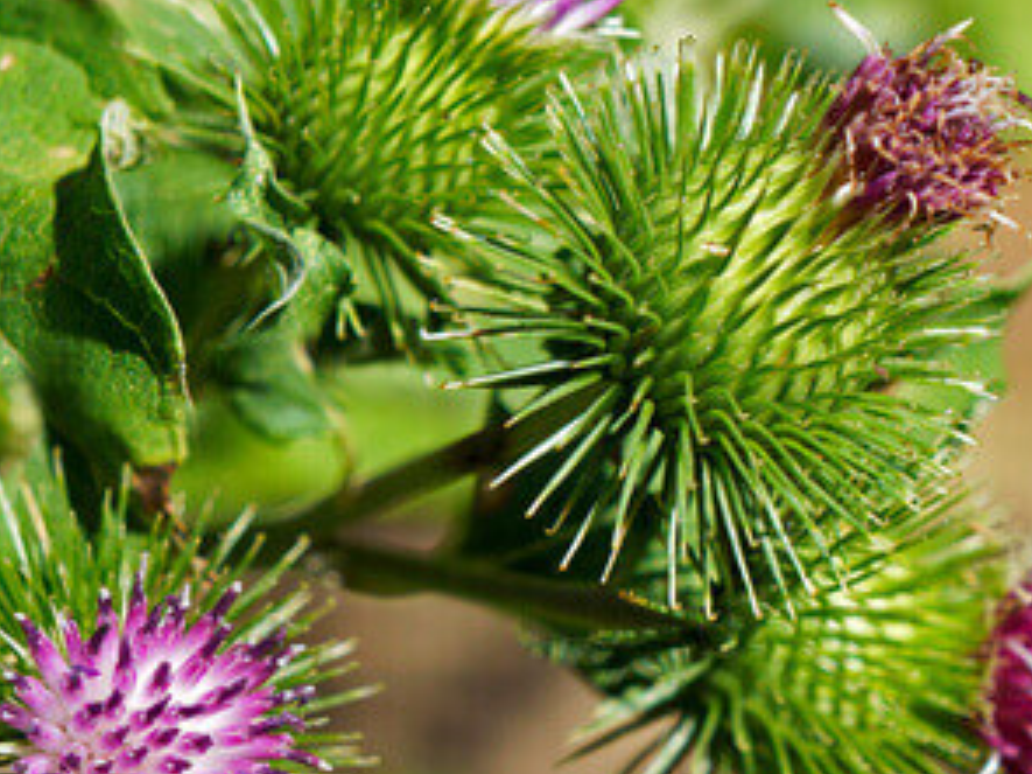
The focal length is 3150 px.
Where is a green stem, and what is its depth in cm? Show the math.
Pixel: (498, 590)
Edges: (323, 555), (694, 625)
Apparent size = sqrt((694 - 323)^2 + (625 - 555)^2) = 378 px
Real size: about 2.1 cm
Distance = focal length * real size / apparent size = 3150 * 2.1 / 378 = 17.5 cm
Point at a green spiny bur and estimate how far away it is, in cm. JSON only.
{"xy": [809, 719], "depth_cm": 18.0}
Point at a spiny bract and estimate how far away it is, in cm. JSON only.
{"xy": [89, 754], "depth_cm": 15.8}
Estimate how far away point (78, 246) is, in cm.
16.4
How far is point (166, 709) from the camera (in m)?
0.159
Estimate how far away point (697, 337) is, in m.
0.172
